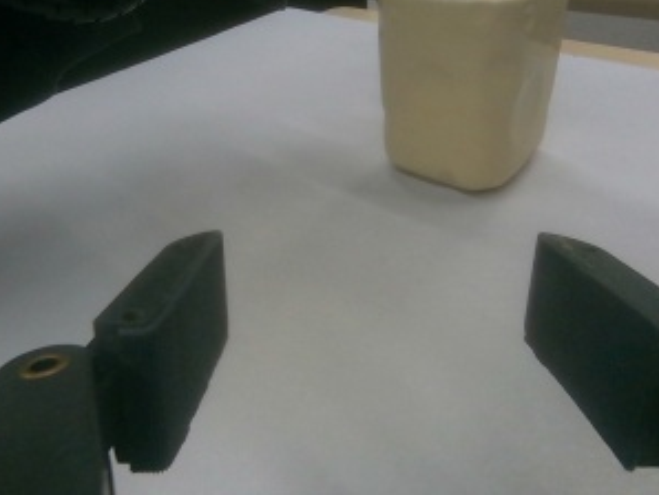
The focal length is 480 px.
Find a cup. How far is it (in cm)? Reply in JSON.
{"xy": [469, 47], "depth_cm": 23.2}
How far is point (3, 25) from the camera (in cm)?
23.9
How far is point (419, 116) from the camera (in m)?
0.274
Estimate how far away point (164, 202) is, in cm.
32.0
